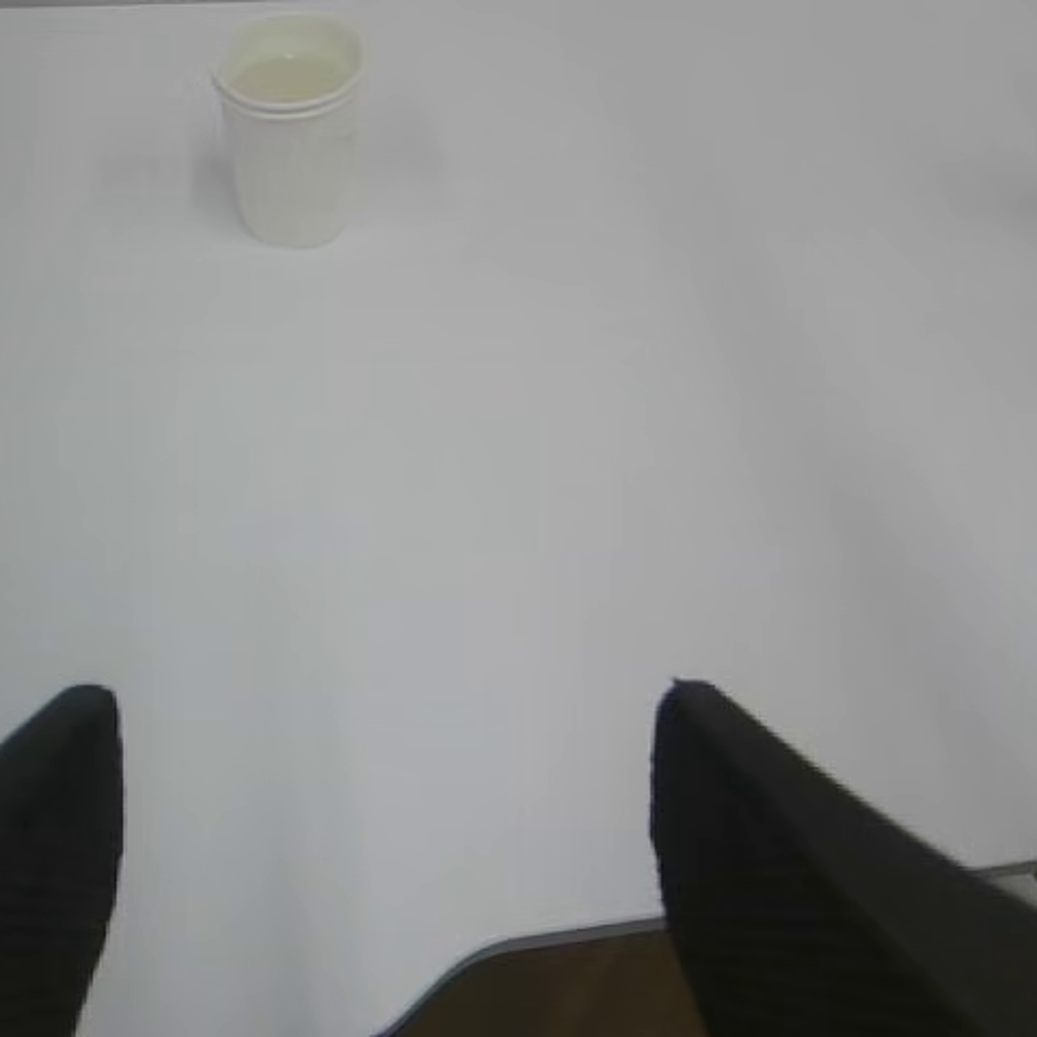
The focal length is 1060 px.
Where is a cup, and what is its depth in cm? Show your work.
Position in the image: (290, 70)
Edges: (225, 129), (355, 129)
Apparent size = 355 − 225 = 130 px
True size ≈ 5.9 cm
Distance = focal length × true size / apparent size = 1060 × 5.9 / 130 = 48.1 cm
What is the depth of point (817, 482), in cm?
44.3
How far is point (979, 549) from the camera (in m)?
0.425
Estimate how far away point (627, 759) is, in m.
0.365
